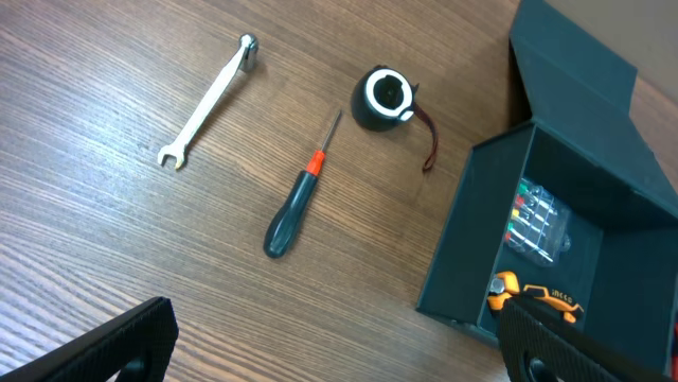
How far forward must the end effector still travel before its fingertips draw level with the red-handled screwdriver at (286, 224)? Reply in plain English.
Around 6.7 inches to go.

How should I move, left or right, to get my gripper in line with the red-handled screwdriver at (286, 224)? Reply in plain English.
Left, judging by the image.

